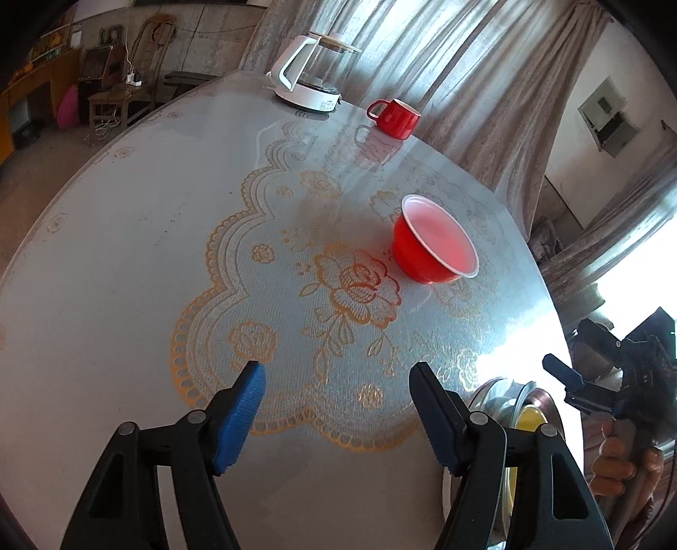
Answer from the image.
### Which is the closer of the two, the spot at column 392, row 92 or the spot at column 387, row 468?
spot at column 387, row 468

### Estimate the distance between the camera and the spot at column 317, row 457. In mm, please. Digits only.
150

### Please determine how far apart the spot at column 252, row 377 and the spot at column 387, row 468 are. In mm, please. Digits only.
139

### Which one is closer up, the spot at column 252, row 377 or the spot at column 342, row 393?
spot at column 252, row 377

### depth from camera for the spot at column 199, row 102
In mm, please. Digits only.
299

